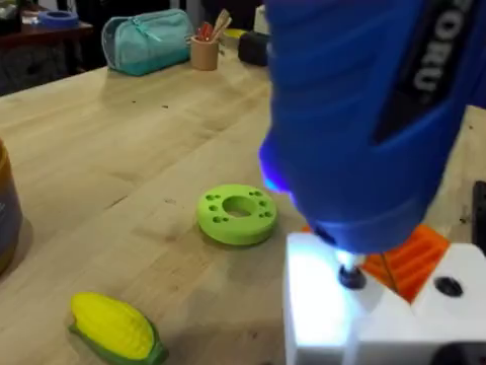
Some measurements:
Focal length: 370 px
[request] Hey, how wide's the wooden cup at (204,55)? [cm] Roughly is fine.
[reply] 6cm
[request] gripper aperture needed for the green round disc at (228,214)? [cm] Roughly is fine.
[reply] 8cm
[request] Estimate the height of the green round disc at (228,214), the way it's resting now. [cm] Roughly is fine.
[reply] 2cm
